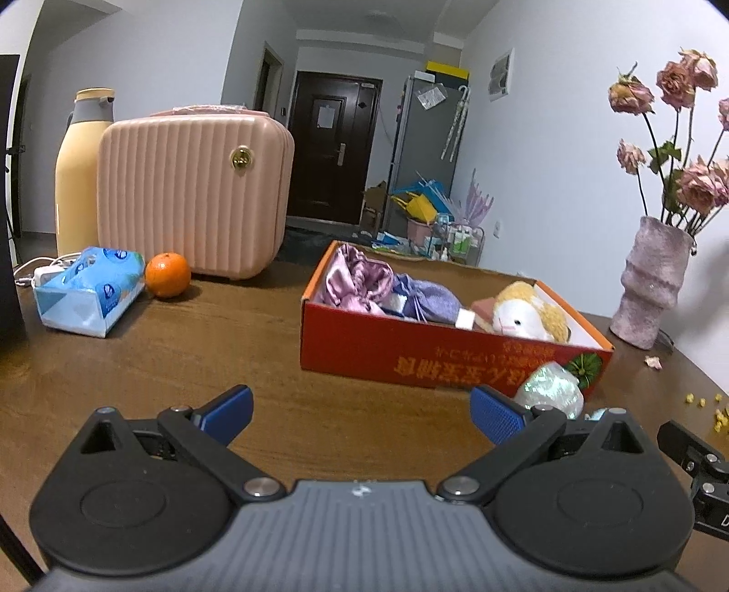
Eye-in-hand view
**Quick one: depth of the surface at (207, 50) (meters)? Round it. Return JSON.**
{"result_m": 1.9}

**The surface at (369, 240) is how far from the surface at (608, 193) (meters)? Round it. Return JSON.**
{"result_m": 2.3}

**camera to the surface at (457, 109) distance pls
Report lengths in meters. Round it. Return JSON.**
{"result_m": 2.5}

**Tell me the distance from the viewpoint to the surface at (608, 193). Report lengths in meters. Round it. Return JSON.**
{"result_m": 0.9}

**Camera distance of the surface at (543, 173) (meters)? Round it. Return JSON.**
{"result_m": 1.3}

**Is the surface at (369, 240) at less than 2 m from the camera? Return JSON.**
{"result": false}

